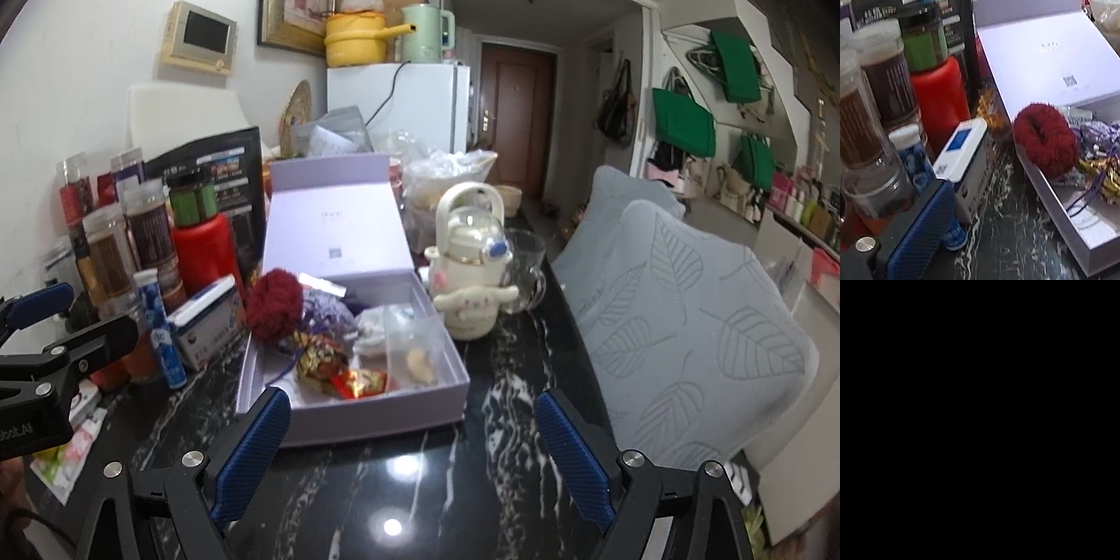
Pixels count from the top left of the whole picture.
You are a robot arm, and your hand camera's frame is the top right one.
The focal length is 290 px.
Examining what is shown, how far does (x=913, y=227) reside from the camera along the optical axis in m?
0.10

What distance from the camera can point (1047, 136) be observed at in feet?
1.10

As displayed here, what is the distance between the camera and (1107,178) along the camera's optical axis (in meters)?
0.31

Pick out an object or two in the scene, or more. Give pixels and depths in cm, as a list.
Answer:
- purple pouch [1100,135]: 33.5 cm
- red fluffy scrunchie [1043,140]: 33.8 cm

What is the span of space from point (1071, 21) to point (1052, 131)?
0.29m

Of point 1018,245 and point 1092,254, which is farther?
point 1018,245

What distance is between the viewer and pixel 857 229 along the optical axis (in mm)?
311

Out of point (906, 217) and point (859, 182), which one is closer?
point (906, 217)

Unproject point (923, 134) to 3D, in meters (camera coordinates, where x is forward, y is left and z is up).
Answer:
(0.361, 0.071, 0.005)

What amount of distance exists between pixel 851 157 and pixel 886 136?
0.154 ft

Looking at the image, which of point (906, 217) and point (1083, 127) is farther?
point (1083, 127)

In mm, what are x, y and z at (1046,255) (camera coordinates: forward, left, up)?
(306, -66, -131)

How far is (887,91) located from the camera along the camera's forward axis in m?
0.30

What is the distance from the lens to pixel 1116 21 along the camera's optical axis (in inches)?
20.09

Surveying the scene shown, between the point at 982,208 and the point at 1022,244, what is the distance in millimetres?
78

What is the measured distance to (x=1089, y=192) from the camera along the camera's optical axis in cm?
32.3

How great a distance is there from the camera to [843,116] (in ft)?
0.84

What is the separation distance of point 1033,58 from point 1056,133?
0.614ft
